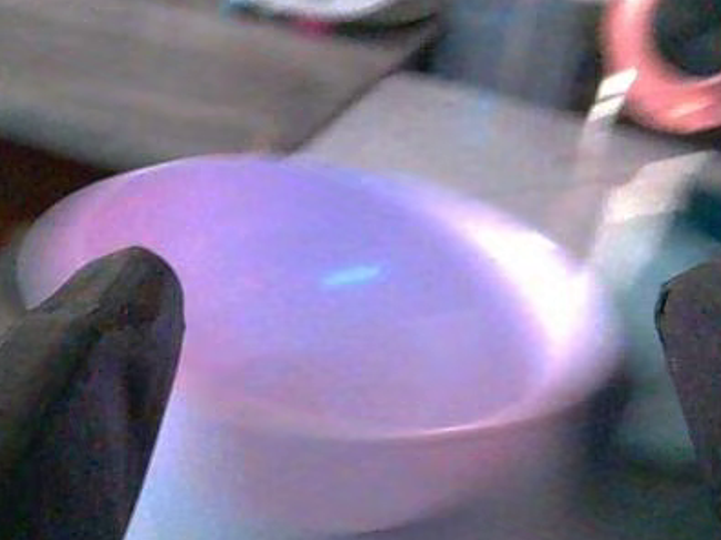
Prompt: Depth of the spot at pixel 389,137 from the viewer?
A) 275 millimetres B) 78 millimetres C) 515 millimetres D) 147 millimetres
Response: C)

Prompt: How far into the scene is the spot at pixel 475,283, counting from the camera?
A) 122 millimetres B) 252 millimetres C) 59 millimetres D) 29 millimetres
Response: B)

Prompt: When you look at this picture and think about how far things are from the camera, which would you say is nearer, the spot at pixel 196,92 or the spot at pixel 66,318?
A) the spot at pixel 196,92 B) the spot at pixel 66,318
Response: B)

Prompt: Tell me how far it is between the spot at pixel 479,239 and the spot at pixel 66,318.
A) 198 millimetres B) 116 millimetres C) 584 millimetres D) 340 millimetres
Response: A)

